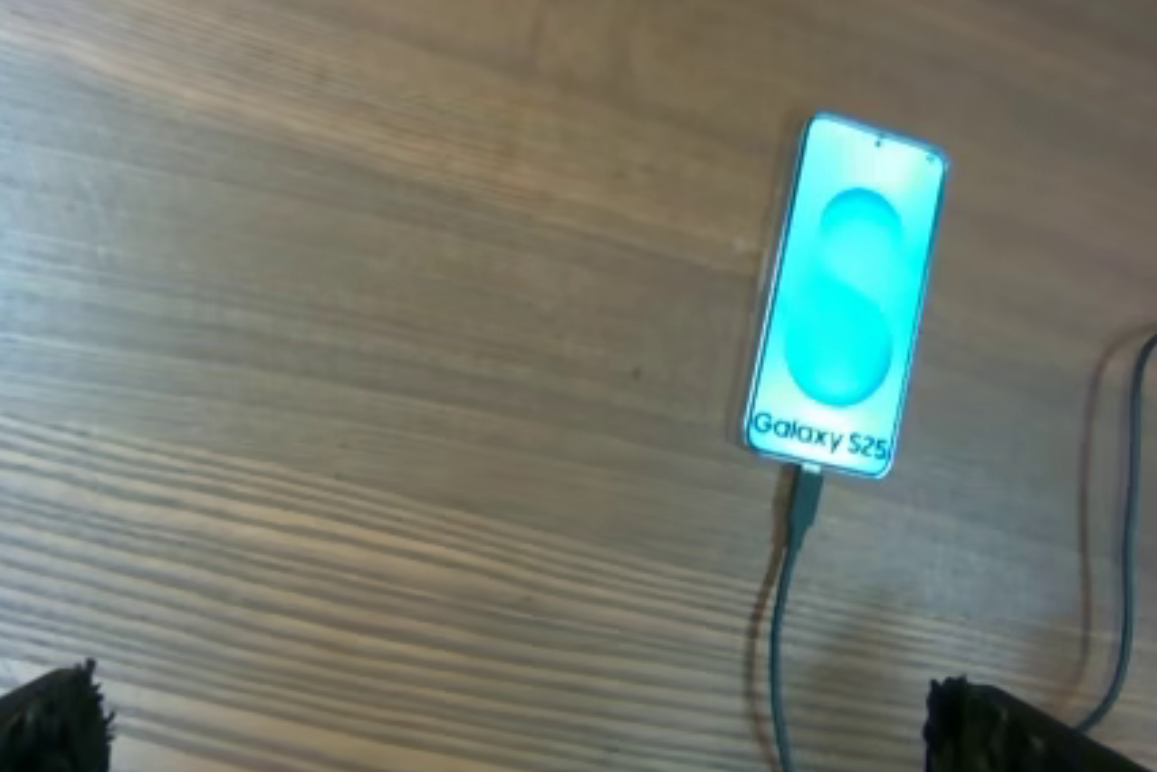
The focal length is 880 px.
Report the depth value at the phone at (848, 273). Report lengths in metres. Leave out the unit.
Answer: 0.376
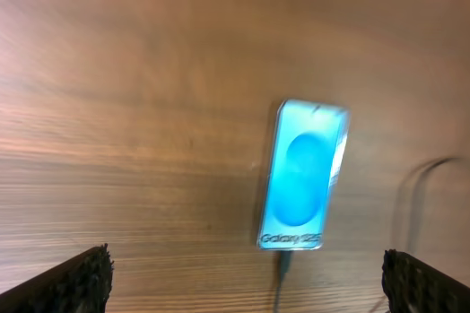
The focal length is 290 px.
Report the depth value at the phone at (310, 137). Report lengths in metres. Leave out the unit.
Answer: 0.280
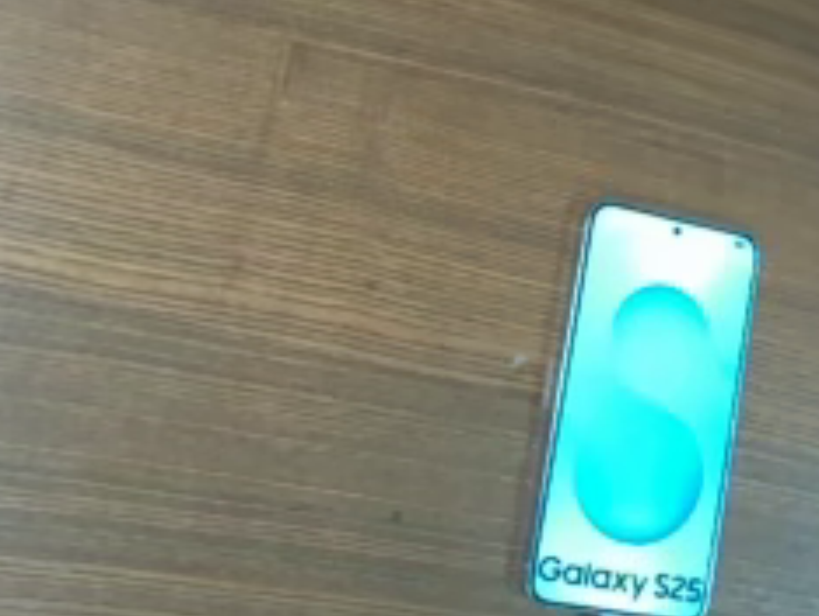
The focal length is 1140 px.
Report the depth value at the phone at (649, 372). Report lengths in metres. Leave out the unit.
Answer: 0.417
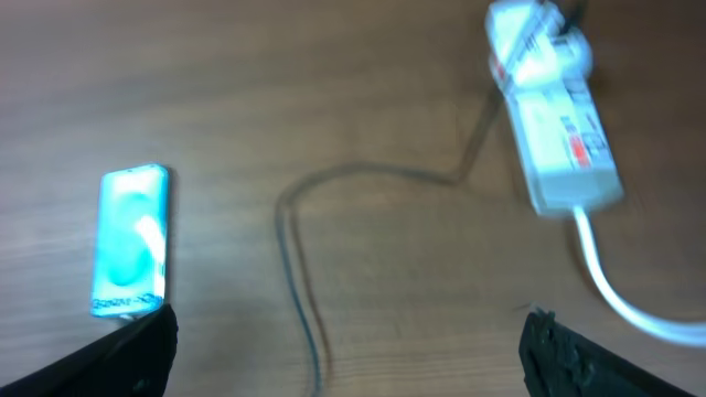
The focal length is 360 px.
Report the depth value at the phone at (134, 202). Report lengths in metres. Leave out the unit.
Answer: 0.358
